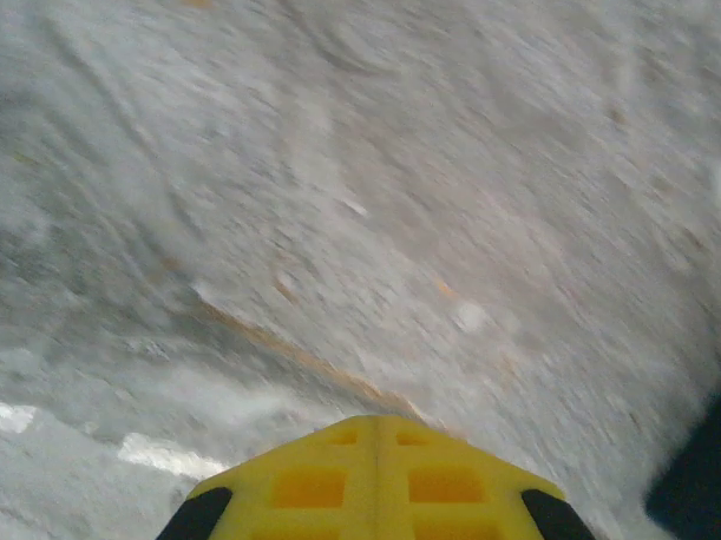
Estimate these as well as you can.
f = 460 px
[request] Where along the depth axis is the surface at (356, 348), counting from the camera?
[reply] 0.145 metres
[request] What's the depth of the surface at (198, 149) in this frame?
[reply] 0.120 metres
[request] So which is further, the surface at (466, 66) or the surface at (166, 7)?
[reply] the surface at (466, 66)
[request] Please identify which of the surface at (358, 495) and the surface at (444, 26) is nearest the camera.
[reply] the surface at (358, 495)
[request] From the camera, how far is the surface at (578, 99)?
[reply] 0.146 metres
[request] how far between the surface at (356, 348) and the surface at (466, 66)
[reply] 0.090 metres
